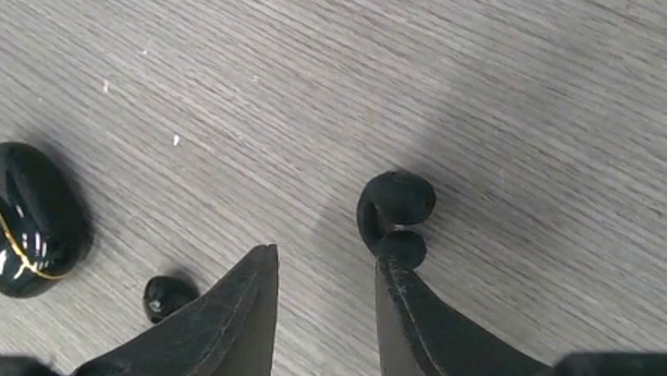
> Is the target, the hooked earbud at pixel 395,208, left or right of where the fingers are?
right
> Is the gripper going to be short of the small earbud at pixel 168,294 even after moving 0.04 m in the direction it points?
no
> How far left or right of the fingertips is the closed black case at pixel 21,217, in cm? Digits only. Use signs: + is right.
-10.3
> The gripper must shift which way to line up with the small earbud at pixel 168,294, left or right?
left
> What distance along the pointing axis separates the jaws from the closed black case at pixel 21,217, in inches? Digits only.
1.5
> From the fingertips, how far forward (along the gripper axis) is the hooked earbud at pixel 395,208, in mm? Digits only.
15
